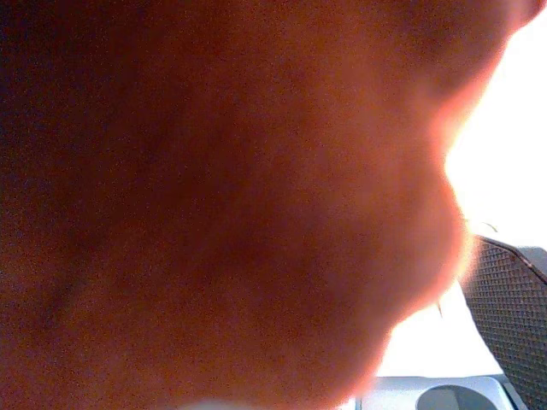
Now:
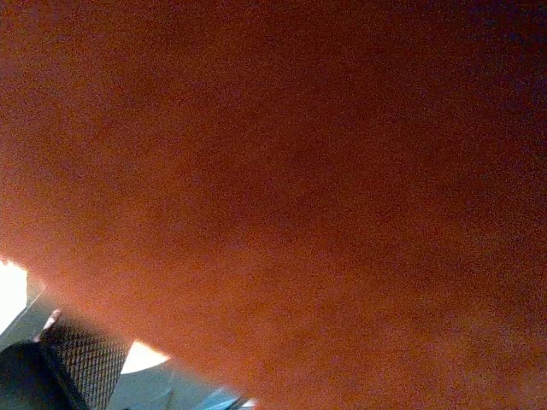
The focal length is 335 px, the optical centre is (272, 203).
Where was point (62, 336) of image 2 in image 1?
on the gripper
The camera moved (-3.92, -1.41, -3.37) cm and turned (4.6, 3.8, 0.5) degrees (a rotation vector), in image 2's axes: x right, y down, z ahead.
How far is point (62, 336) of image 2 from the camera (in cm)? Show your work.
Match in image 1: it moves with the camera, so can't triangulate
Depth ≈ 6.2 cm
